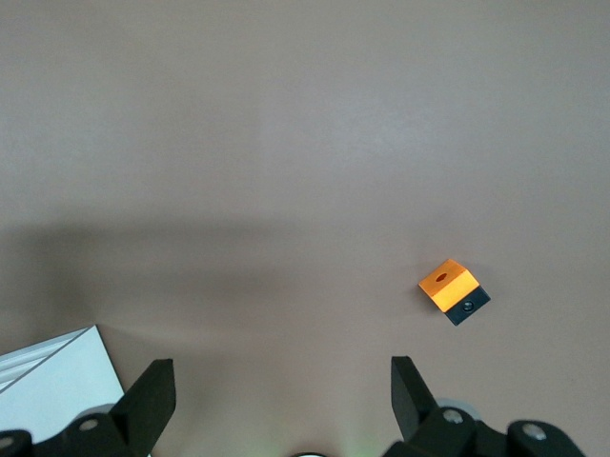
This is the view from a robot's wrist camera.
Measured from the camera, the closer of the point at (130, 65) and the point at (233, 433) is the point at (130, 65).
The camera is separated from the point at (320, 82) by 591 mm.
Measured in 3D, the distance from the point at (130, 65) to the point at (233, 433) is 684 mm.
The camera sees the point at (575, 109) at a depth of 592 mm.
